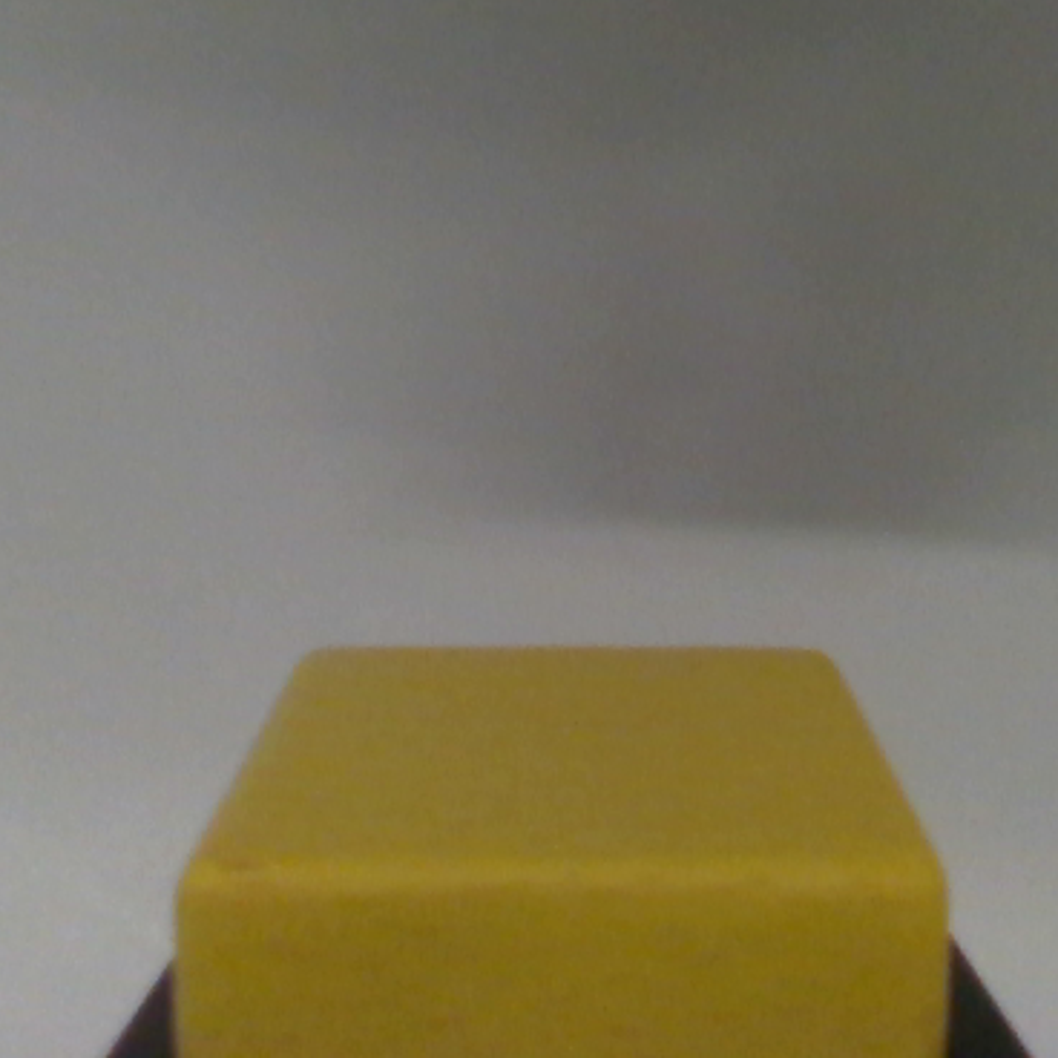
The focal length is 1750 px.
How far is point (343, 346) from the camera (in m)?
0.204
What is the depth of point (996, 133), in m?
0.200
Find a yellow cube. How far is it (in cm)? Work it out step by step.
Location: (472, 855)
Edge pixels: (196, 853), (932, 853)
Apparent span = 932 − 196 = 736 px
Real span ≈ 4.1 cm
Depth = focal length × real span ÷ apparent span = 1750 × 4.1 ÷ 736 = 9.7 cm
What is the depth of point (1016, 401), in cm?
20.6
